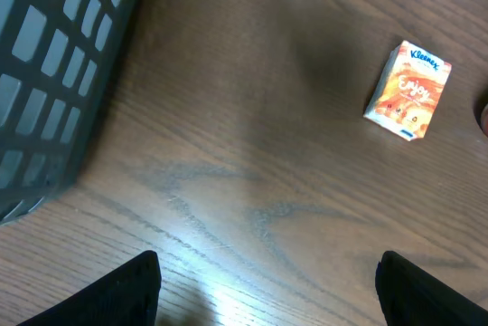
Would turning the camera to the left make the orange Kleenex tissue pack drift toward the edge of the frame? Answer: Yes.
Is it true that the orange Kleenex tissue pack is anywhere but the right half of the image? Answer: No.
